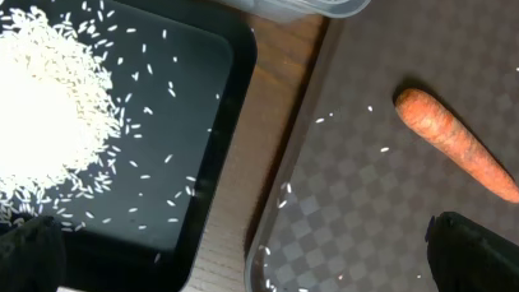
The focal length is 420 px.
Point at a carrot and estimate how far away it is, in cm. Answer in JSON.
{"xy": [425, 115], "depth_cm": 30.1}
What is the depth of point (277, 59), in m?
0.304
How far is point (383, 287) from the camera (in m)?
0.313
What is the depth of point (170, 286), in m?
0.263
